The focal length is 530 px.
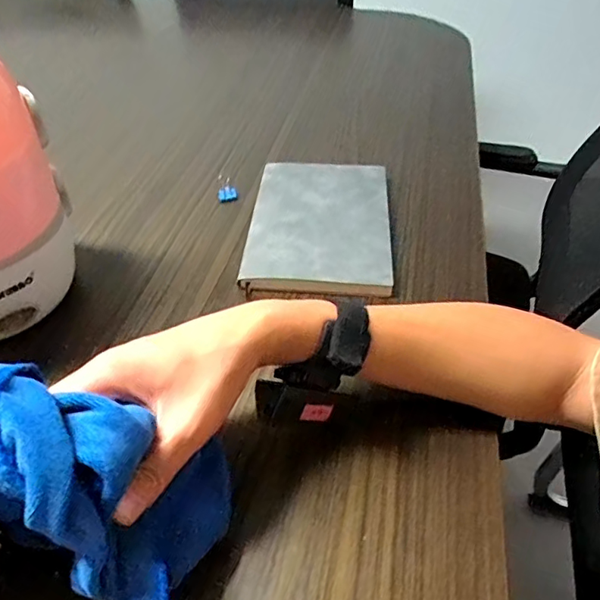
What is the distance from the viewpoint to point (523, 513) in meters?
1.186

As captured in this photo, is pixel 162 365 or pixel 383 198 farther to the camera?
pixel 383 198

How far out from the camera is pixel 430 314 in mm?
376

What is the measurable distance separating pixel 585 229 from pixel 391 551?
946mm

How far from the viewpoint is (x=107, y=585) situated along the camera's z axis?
26.6 centimetres

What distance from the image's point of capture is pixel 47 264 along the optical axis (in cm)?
44.9

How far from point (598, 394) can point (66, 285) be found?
1.438 feet

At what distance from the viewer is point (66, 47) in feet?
4.810

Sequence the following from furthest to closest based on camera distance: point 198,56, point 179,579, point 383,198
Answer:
point 198,56
point 383,198
point 179,579

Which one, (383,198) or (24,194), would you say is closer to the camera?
(24,194)

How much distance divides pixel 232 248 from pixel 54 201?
0.559 ft

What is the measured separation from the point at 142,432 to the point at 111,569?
0.226 feet

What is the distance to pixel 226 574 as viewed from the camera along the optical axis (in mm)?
326

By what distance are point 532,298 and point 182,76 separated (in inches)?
41.46

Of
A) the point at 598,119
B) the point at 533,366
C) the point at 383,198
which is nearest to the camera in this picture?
the point at 533,366

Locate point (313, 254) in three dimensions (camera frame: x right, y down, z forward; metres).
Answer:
(0.013, -0.045, 0.519)

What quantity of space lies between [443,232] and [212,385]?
0.345 m

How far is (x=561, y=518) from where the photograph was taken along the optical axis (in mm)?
1142

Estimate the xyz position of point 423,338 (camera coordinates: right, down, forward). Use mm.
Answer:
(83, 26, 356)

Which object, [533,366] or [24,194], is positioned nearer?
[533,366]

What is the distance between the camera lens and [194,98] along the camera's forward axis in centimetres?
145.8

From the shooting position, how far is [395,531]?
0.343m

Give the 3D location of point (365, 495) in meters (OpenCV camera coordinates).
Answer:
(0.045, 0.132, 0.360)
